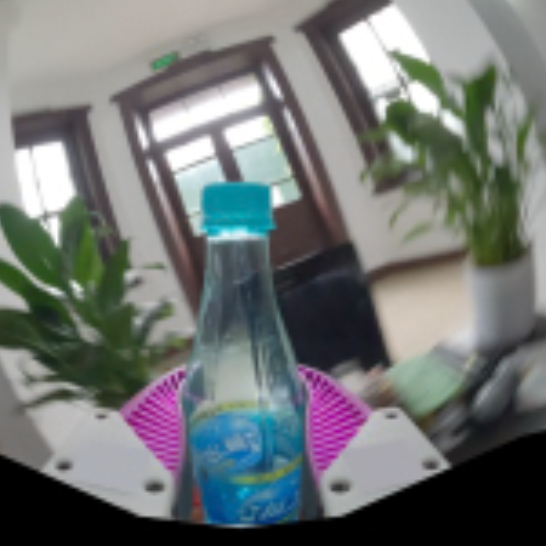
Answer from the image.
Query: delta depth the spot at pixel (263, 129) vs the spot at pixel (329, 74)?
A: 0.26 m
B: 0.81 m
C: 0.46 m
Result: C
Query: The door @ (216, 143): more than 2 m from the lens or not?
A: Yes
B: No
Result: A
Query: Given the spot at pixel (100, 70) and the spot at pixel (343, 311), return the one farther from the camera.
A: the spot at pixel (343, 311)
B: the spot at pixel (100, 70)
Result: B
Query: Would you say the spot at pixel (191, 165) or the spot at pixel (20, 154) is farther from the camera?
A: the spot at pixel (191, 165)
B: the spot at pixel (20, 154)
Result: A
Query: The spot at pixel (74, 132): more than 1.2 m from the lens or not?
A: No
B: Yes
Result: B
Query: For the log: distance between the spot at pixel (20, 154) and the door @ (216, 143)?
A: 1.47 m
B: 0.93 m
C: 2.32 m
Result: C
